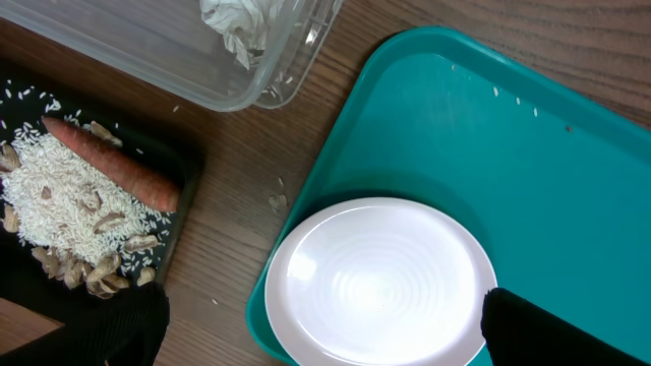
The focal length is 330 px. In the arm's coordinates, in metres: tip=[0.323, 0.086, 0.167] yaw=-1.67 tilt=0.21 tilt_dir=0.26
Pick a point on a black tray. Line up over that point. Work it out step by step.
Black tray: pixel (42, 294)
Going straight down, the gripper lands at: (342, 170)
Offset right in the image ≈ -0.277 m
Offset up in the image ≈ -0.125 m
Image right, in the arm's axes = (cos(yaw), sin(yaw)) = (cos(-1.67), sin(-1.67)) = (-0.099, -0.995)
Image up, in the arm's axes = (-sin(yaw), cos(yaw)) = (0.995, -0.099)
Move = offset right * image right + offset up * image up = -0.277 * (-0.099, -0.995) + (-0.125) * (0.995, -0.099) = (-0.097, 0.288) m
Target = tip + move = (0.323, 0.086) + (-0.097, 0.288) = (0.226, 0.374) m
Distance to move = sqrt((-0.097)^2 + 0.288^2) = 0.304 m
Already lined up (within 0.02 m)? 0.304 >= 0.02, so no
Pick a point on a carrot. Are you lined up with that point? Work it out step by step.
Carrot: pixel (143, 182)
Going straight down, the gripper lands at: (342, 170)
Offset right in the image ≈ -0.150 m
Offset up in the image ≈ -0.008 m
Image right, in the arm's axes = (cos(yaw), sin(yaw)) = (cos(-1.67), sin(-1.67)) = (-0.099, -0.995)
Image up, in the arm's axes = (-sin(yaw), cos(yaw)) = (0.995, -0.099)
Move = offset right * image right + offset up * image up = -0.150 * (-0.099, -0.995) + (-0.008) * (0.995, -0.099) = (0.007, 0.150) m
Target = tip + move = (0.323, 0.086) + (0.007, 0.150) = (0.330, 0.236) m
Distance to move = sqrt(0.007^2 + 0.150^2) = 0.150 m
Lined up (within 0.02 m)? 0.150 >= 0.02, so no
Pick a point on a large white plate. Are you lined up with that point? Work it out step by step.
Large white plate: pixel (380, 278)
Going straight down, the gripper lands at: (342, 170)
Offset right in the image ≈ 0.036 m
Offset up in the image ≈ -0.094 m
Image right, in the arm's axes = (cos(yaw), sin(yaw)) = (cos(-1.67), sin(-1.67)) = (-0.099, -0.995)
Image up, in the arm's axes = (-sin(yaw), cos(yaw)) = (0.995, -0.099)
Move = offset right * image right + offset up * image up = 0.036 * (-0.099, -0.995) + (-0.094) * (0.995, -0.099) = (-0.097, -0.027) m
Target = tip + move = (0.323, 0.086) + (-0.097, -0.027) = (0.226, 0.059) m
Distance to move = sqrt((-0.097)^2 + (-0.027)^2) = 0.101 m
Lined up (within 0.02 m)? 0.101 >= 0.02, so no
